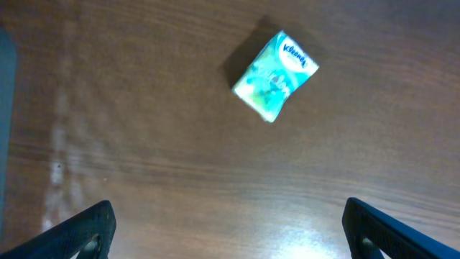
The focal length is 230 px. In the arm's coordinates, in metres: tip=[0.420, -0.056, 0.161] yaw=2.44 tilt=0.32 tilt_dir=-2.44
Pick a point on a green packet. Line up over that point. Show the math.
Green packet: pixel (282, 68)
Spot straight below the gripper: (221, 138)
Gap right in the image ~ 0.057 m
Gap up in the image ~ 0.075 m
Image right, in the arm's axes = (cos(yaw), sin(yaw)) = (cos(2.44), sin(2.44)) = (-0.764, 0.645)
Image up, in the arm's axes = (-sin(yaw), cos(yaw)) = (-0.645, -0.764)
Move = gap right * image right + gap up * image up = 0.057 * (-0.764, 0.645) + 0.075 * (-0.645, -0.764) = (-0.092, -0.021) m
Target = tip + move = (0.420, -0.056) + (-0.092, -0.021) = (0.328, -0.077) m
Length of the move = sqrt((-0.092)**2 + (-0.021)**2) = 0.094 m
Lined up before moving (within 0.02 m)? 0.094 >= 0.02, so no
